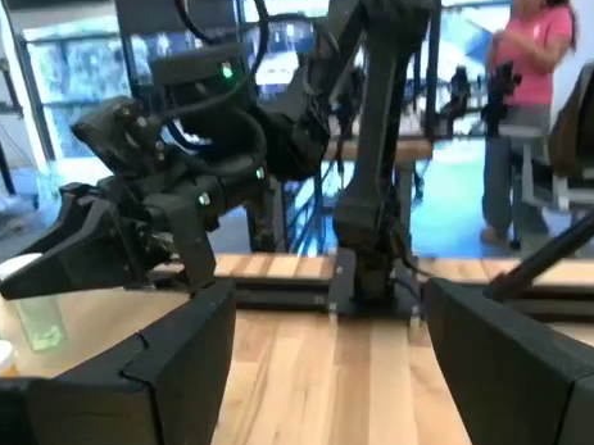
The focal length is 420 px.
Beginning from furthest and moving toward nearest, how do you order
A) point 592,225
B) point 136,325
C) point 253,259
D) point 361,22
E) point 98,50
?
point 98,50
point 253,259
point 592,225
point 361,22
point 136,325

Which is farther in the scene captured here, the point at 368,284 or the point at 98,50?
the point at 98,50

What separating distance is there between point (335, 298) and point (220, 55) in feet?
1.236

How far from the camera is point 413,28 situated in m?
0.463

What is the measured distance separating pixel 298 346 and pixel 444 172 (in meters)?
3.549

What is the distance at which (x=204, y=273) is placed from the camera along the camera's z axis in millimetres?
255

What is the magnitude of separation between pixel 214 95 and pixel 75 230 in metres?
0.139

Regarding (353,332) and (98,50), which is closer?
(353,332)

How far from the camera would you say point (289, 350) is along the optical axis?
1.682 feet

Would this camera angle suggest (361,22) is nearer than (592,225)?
Yes

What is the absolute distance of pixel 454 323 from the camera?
0.090m

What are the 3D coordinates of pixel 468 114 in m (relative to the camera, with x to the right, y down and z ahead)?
(0.760, -0.477, 1.847)

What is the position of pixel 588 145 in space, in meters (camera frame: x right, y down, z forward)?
(1.346, -0.355, 1.924)

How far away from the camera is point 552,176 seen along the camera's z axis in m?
2.112

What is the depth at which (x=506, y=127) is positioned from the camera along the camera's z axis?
1.937 metres

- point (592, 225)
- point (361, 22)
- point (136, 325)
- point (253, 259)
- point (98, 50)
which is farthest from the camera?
point (98, 50)

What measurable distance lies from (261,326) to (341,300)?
0.116m

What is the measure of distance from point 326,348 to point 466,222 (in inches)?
103.68

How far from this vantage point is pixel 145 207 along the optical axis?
25.6 centimetres

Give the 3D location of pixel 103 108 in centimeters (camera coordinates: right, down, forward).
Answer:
(-12.9, -7.6, 27.5)

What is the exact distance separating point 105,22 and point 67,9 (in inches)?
17.05

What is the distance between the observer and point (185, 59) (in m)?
0.300

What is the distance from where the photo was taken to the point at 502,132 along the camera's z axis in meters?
1.923
